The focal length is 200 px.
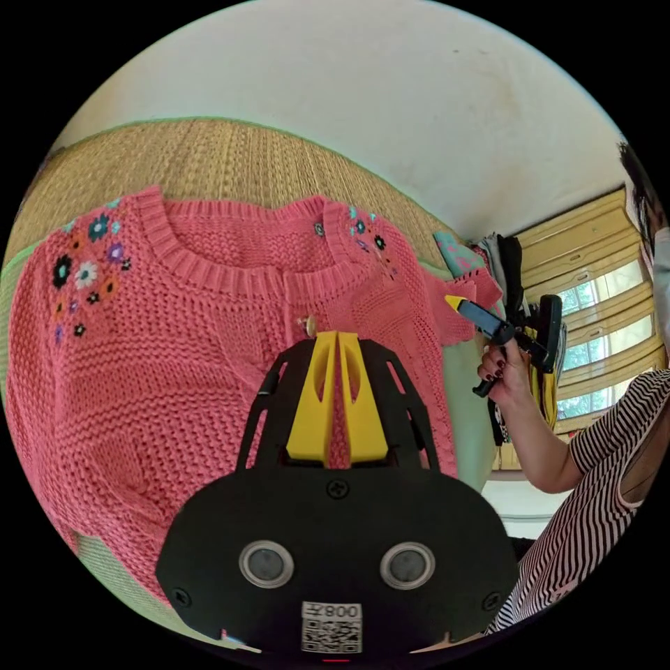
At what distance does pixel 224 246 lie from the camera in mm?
146

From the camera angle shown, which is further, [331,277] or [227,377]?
[331,277]

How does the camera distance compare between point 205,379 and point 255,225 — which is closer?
point 205,379

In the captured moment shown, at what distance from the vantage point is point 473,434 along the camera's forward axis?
392 millimetres

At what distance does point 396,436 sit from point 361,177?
19.57 inches

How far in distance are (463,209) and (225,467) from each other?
1004 millimetres

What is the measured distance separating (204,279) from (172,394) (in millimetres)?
91

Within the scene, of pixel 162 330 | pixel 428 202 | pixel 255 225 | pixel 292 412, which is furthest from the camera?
pixel 428 202

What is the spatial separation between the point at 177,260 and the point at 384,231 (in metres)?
0.285

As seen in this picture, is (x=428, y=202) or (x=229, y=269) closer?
(x=229, y=269)

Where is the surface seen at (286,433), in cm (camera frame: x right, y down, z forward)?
(-1.9, 3.4, 6.8)

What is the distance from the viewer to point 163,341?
0.105 m

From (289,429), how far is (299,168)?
14.20 inches

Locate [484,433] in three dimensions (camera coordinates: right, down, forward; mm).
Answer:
(432, 269, 447)

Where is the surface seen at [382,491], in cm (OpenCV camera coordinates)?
(1.3, 4.3, 4.6)

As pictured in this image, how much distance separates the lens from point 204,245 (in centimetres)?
13.8

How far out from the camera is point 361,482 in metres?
0.049

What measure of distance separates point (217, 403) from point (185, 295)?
0.085 m

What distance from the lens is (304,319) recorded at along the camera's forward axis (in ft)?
0.581

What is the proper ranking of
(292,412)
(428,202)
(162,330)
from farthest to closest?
(428,202) > (162,330) > (292,412)

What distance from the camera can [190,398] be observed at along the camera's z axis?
0.110m

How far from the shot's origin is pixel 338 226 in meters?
0.229

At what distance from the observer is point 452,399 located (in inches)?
13.57
